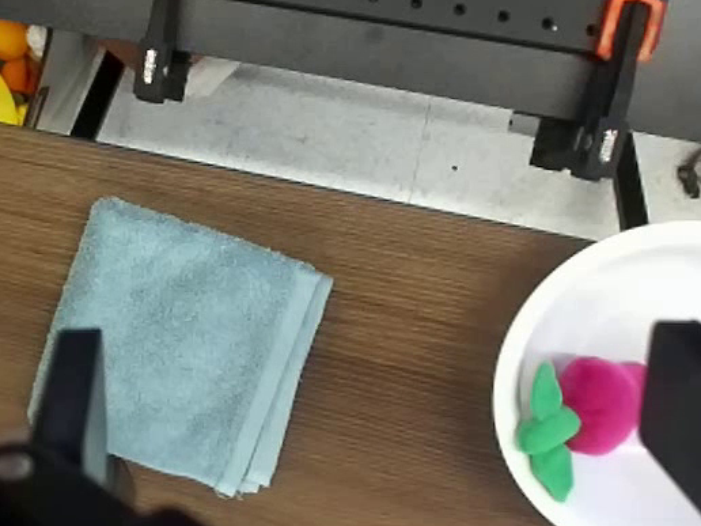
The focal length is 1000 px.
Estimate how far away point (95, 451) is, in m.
0.135
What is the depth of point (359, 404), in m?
0.657
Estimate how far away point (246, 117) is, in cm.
131.2
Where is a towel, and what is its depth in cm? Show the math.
Location: (203, 305)
Edge pixels: (57, 308), (295, 388)
Size in the image = √((295 - 57)² + (388 - 308)²) = 251 px
Actual size ≈ 16.6 cm
Depth = focal length × actual size / size in the image = 1000 × 16.6 / 251 = 66.1 cm
